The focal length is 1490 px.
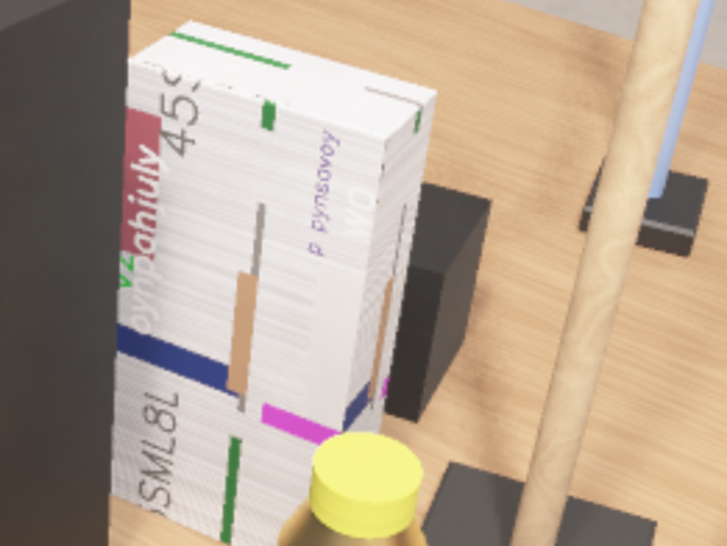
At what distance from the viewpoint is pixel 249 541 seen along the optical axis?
1.702ft

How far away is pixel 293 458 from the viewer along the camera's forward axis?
0.492 meters

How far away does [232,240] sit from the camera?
463mm

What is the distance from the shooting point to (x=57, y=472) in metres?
0.435

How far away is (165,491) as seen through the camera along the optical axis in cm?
52.5
